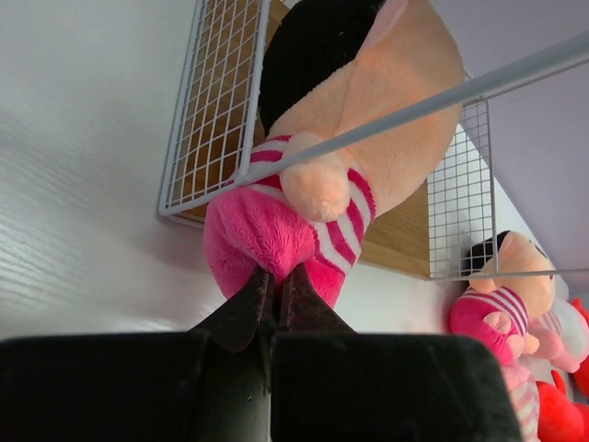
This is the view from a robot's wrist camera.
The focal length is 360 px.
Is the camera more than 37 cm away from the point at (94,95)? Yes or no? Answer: no
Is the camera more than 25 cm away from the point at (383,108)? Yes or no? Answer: no
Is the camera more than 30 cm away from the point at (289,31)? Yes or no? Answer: no
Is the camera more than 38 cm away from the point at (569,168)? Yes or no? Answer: yes
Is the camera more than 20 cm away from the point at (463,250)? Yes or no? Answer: yes
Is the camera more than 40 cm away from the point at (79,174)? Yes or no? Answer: no
